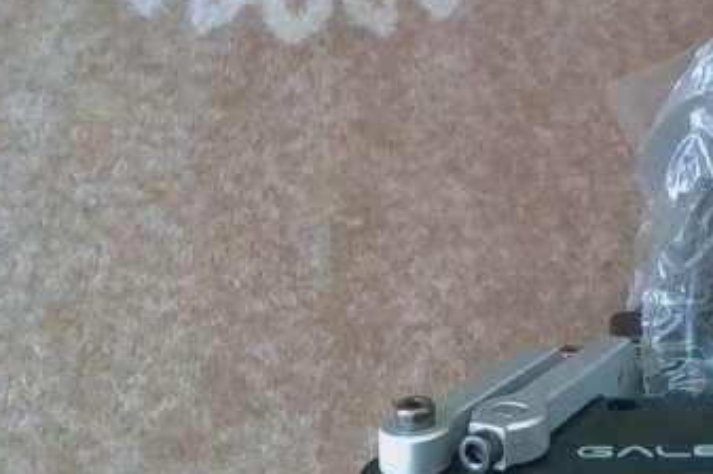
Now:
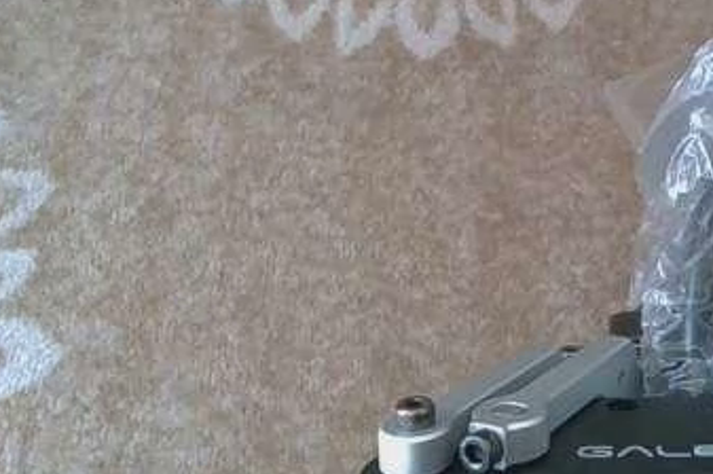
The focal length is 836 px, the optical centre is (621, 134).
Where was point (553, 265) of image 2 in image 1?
[414, 278]
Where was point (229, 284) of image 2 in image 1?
[40, 288]
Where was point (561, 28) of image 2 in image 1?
[445, 17]
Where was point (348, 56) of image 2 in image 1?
[202, 34]
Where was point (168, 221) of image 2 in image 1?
out of view
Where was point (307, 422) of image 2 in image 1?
[119, 447]
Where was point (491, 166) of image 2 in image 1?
[355, 165]
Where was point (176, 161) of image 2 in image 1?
out of view
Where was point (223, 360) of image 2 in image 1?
[25, 375]
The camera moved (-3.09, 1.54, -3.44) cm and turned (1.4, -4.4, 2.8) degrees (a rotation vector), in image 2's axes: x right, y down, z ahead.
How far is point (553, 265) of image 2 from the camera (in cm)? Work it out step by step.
In image 1: (414, 278)
Lens distortion: small
Corrected for the turn = (414, 278) rotated by (-1.4, 4.4, -2.8) degrees = (488, 305)
Parallax in x = 488 - 553 = -65 px
Pixels from centre = 488 - 621 = -133 px
Depth = (focal length * move right - pixels from centre * move ahead) / parallax = (836 * (-3.09) - (-133) * (-3.44)) / (-65) = (-2583.24 - 457.52) / (-65) = -3040.76 / (-65) = 46.8 cm
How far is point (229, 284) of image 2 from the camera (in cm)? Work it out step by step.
In image 1: (40, 288)
Lens distortion: too large to triangulate
Depth: about 45.0 cm
